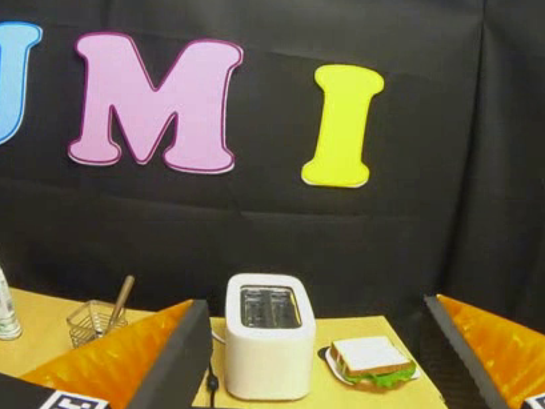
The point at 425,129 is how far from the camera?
Approx. 101.9 cm.

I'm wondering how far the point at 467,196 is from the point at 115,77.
Approx. 94.2 cm.

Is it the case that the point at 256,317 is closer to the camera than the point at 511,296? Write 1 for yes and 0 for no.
1

